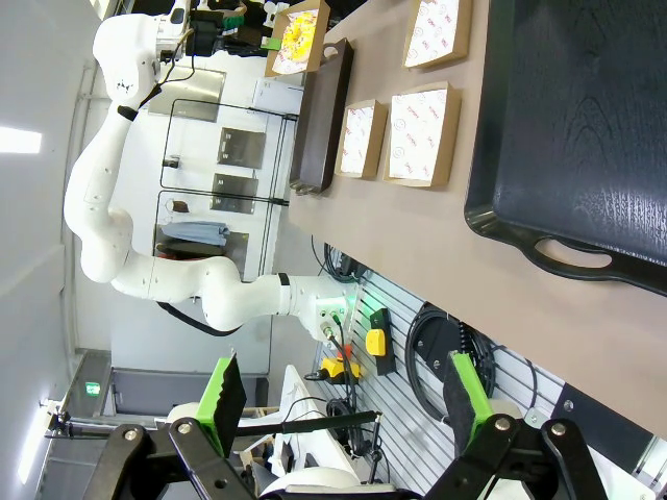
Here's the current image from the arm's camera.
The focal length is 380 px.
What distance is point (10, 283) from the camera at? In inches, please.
Maybe 82.9in.

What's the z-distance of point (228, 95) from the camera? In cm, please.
Close to 376.5cm.

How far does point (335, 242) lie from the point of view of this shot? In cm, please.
The depth is 79.8cm.

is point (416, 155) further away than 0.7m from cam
no

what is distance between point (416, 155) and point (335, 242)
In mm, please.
314mm

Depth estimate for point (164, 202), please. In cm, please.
Close to 378.9cm.

